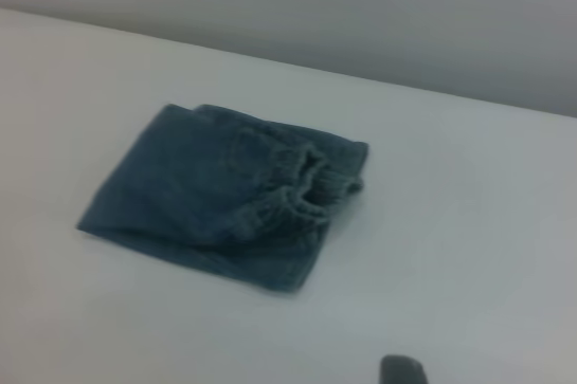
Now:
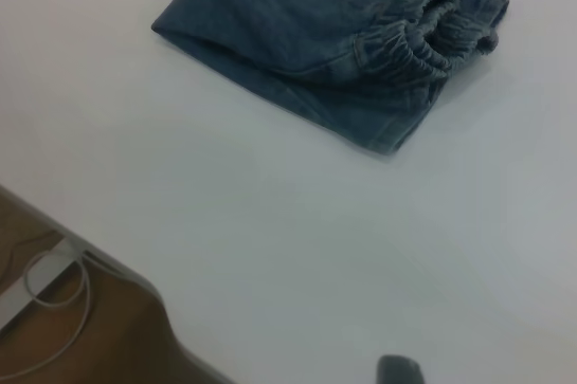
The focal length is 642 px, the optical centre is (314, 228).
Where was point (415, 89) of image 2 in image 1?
[306, 234]
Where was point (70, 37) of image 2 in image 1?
[5, 248]
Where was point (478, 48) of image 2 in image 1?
[349, 192]
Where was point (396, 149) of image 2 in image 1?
[300, 286]
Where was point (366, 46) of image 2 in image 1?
[259, 212]
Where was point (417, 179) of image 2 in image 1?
[323, 308]
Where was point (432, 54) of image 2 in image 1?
[312, 208]
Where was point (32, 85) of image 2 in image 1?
out of view
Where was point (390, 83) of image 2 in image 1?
[284, 235]
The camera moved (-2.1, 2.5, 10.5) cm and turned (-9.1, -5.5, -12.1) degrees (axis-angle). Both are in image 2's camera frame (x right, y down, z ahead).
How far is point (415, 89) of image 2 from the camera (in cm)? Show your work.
Same point in image 1: (306, 234)
Lens distortion: small
Corrected for the turn = (306, 234) rotated by (9.1, 5.5, 12.1) degrees = (377, 137)
Shift in y = 137 - 89 = 48 px
Pixels from centre = 137 - 228 = -91 px
Depth = (focal length · move down - pixels from centre · move ahead) / shift = (642 · 2.5 - (-91) · 10.5) / 48 = (1605 - (-955.5)) / 48 = 2560.5 / 48 = 53.3 cm
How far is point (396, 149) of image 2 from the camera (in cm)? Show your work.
Same point in image 1: (300, 286)
Lens distortion: small
Corrected for the turn = (300, 286) rotated by (9.1, 5.5, 12.1) degrees = (360, 187)
Shift in y = 187 - 149 = 38 px
Pixels from centre = 187 - 228 = -41 px
Depth = (focal length · move down - pixels from centre · move ahead) / shift = (642 · 2.5 - (-41) · 10.5) / 38 = (1605 - (-430.5)) / 38 = 2035.5 / 38 = 53.6 cm
